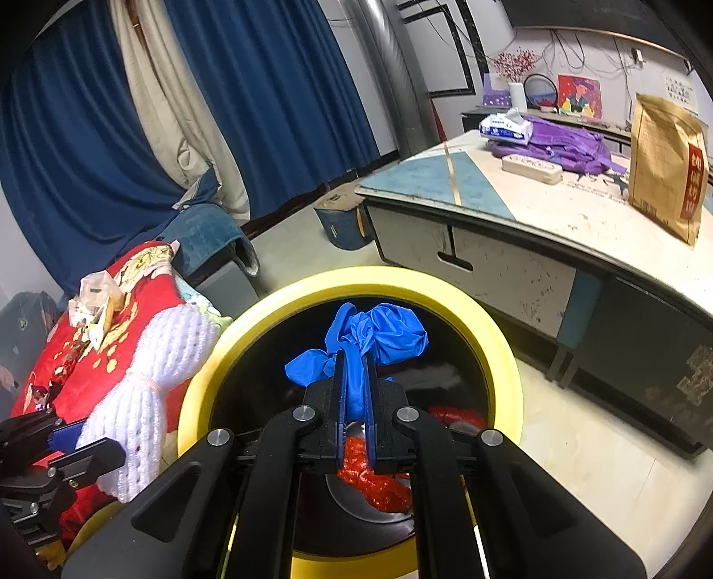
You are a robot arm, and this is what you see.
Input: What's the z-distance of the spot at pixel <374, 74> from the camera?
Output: Estimated at 173.6 cm.
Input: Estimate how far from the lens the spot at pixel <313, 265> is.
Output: About 133.4 cm from the camera.
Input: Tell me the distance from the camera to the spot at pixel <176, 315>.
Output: Maybe 15.5 cm.
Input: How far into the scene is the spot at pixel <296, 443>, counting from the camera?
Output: 6.6 cm.
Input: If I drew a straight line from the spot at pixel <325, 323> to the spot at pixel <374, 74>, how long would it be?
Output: It's about 235.4 cm.
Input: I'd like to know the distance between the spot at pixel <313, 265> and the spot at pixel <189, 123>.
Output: Roughly 119.8 cm in a straight line.
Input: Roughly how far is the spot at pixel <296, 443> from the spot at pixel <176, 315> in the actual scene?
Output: About 13.9 cm.
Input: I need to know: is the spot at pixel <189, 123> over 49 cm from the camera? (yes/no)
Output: Yes
